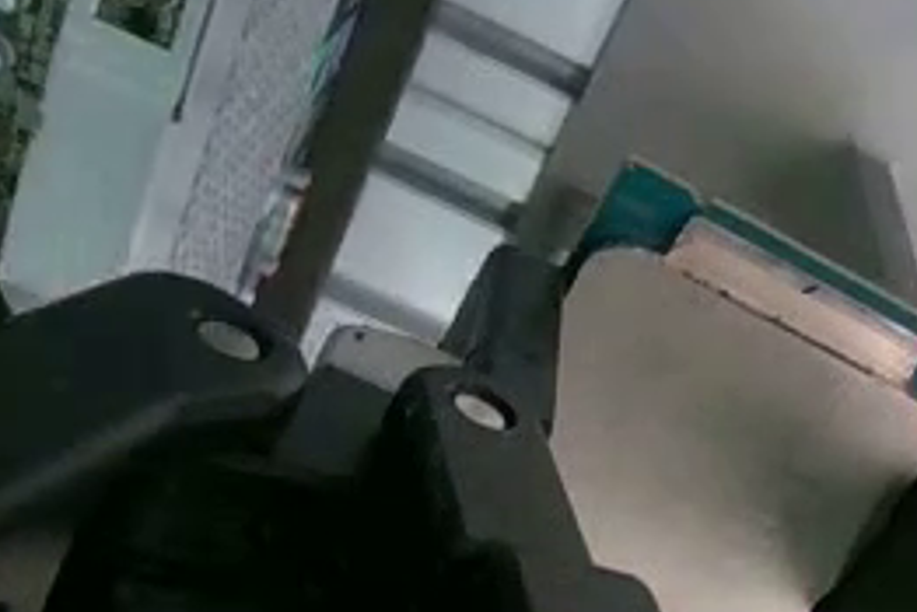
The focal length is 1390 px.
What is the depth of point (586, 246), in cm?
14.2
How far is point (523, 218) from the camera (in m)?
0.358
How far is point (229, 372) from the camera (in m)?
0.104
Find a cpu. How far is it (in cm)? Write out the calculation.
Position in the image: (761, 452)
Edge pixels: (561, 331), (870, 529)
Size in pixels = sqrt((870 - 561)^2 + (529 - 331)^2) = 367 px
Physical size: about 4.1 cm
Depth = focal length * physical size / size in pixels = 1390 * 4.1 / 367 = 15.5 cm
